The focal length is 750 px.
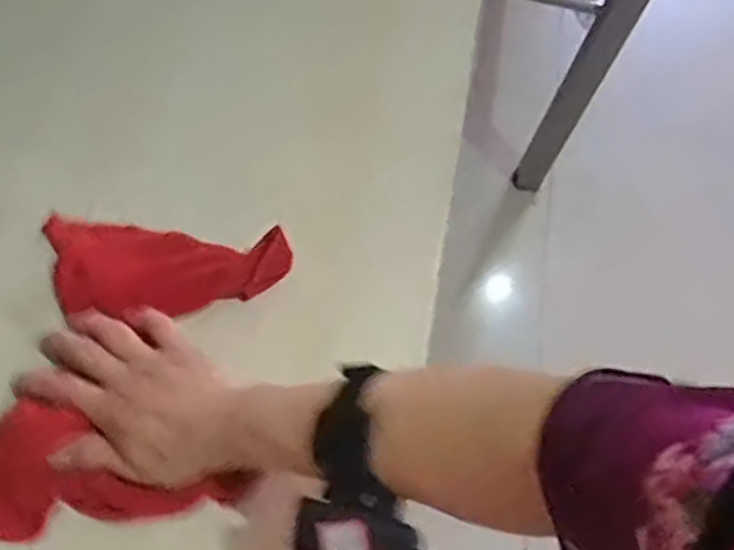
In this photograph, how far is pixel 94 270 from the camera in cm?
55.0

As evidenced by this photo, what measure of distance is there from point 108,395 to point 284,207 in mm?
467

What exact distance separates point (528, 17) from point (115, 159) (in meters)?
0.938

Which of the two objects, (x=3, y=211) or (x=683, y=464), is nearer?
(x=683, y=464)

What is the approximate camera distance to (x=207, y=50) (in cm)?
90.4

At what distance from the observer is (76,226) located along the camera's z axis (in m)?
0.572

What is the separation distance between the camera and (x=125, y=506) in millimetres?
480

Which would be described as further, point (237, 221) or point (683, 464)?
point (237, 221)

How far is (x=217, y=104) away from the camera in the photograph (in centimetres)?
91.2

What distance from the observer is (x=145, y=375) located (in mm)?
489

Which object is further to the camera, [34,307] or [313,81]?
[313,81]

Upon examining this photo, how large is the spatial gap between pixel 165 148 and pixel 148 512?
56.1 cm

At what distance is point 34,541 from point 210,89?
0.595m

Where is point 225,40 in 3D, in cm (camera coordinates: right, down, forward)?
(-16.9, -28.0, 89.4)

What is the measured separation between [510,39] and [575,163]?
29.8 cm

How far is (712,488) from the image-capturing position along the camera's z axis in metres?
0.270

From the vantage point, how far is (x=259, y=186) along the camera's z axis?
920 millimetres

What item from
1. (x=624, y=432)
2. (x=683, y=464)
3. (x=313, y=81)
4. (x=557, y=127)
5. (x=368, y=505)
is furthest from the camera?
(x=557, y=127)

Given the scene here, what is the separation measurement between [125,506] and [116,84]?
605mm

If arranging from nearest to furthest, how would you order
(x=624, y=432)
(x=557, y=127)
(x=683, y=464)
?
(x=683, y=464) → (x=624, y=432) → (x=557, y=127)

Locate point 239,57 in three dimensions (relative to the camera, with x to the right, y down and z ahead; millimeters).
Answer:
(-152, -259, 892)

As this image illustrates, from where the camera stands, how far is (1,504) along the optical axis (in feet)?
1.527

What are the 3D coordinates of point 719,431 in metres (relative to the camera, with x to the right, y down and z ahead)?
(0.129, 0.057, 0.282)
